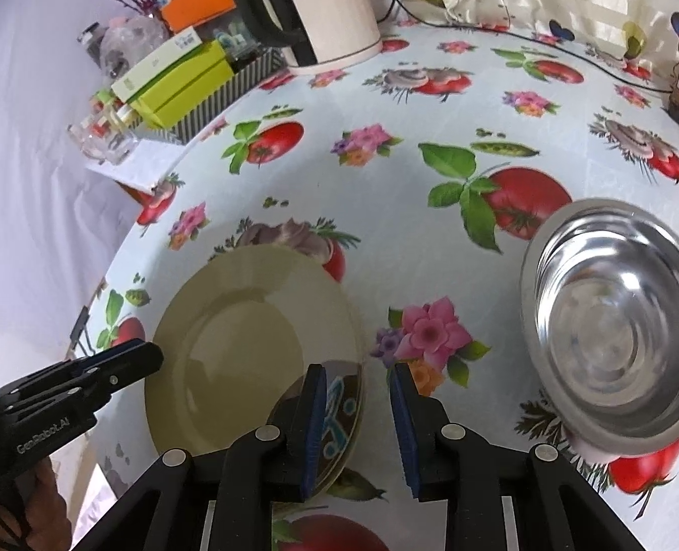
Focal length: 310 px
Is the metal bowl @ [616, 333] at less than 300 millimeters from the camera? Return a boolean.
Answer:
True
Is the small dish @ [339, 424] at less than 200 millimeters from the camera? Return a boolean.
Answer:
True
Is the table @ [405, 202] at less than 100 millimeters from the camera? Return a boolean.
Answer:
False
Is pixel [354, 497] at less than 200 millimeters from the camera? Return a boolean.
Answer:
True
